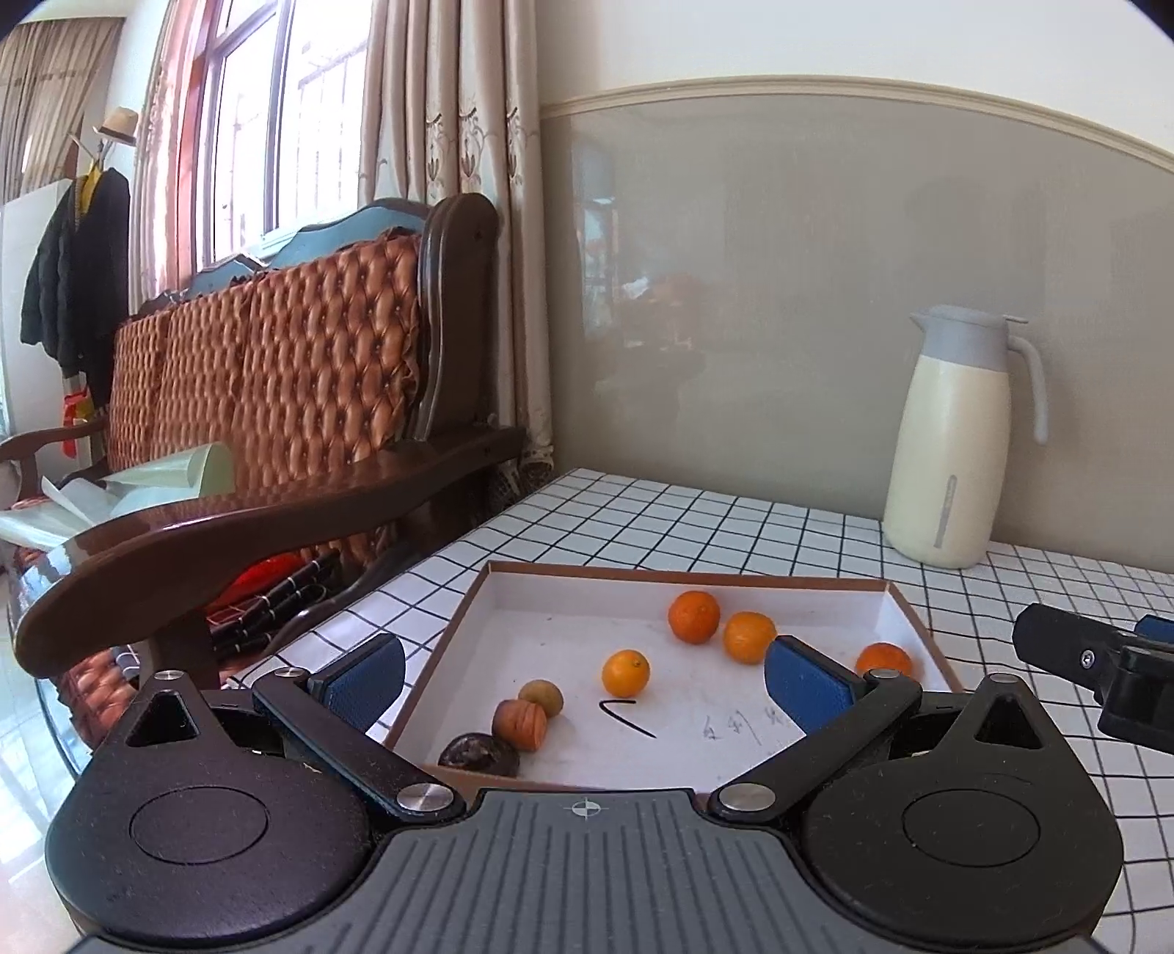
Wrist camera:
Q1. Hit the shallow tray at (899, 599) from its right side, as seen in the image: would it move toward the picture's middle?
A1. Yes

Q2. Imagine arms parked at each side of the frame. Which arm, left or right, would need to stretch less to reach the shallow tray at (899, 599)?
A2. Right

